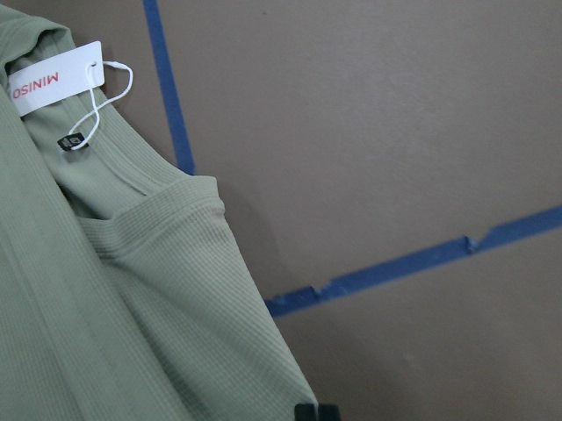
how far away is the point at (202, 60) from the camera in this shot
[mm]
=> 263 millimetres.
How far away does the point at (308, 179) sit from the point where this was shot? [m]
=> 0.221 metres.
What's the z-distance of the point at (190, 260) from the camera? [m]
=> 0.202 metres.
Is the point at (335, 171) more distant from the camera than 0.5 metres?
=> No.
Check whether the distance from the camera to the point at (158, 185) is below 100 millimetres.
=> No.
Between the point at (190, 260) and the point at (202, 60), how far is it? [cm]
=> 13.6 centimetres.
